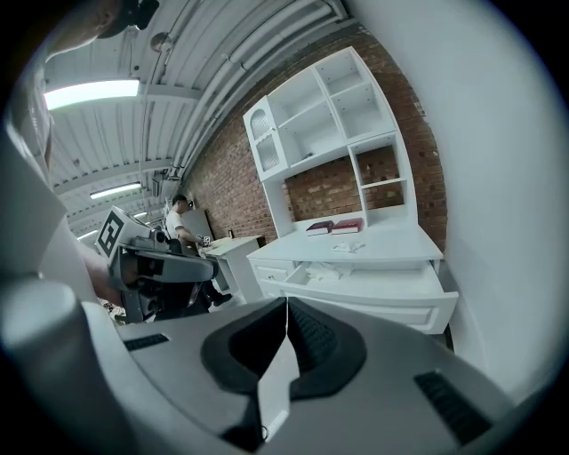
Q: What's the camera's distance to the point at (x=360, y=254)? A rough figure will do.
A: 48 cm
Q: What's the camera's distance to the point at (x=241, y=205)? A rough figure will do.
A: 184 cm
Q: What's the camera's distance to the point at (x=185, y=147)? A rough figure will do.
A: 180 cm
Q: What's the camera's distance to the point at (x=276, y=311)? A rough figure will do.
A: 9 cm
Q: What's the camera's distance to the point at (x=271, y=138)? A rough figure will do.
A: 91 cm
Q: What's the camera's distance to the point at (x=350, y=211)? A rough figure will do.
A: 104 cm
